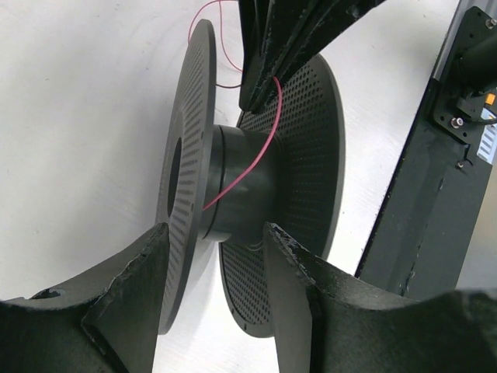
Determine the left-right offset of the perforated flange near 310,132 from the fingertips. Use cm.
5 right
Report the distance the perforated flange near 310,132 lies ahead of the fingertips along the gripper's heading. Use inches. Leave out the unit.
2
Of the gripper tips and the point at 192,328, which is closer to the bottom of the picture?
The point at 192,328.
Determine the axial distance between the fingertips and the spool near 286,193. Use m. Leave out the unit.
0.04
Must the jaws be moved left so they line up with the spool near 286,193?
No.
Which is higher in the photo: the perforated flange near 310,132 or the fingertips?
The perforated flange near 310,132.
